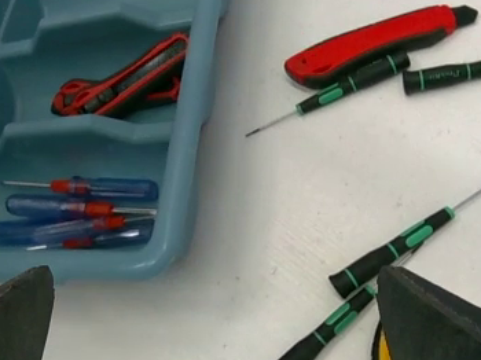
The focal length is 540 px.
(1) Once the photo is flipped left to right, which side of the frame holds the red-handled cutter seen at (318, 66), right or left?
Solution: left
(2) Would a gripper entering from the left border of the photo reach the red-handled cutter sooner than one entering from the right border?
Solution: no
